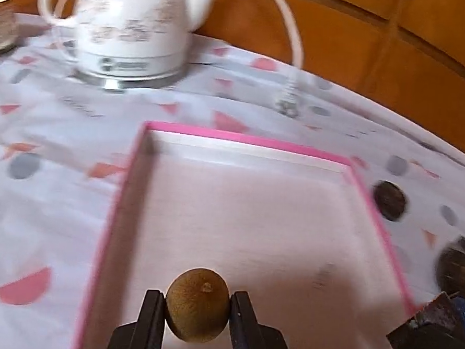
Measured across, the small tan round fruit at pixel (198, 294) comes to 23 millimetres.
By my estimate, the white kettle at pixel (138, 12) is 297 millimetres from the camera.
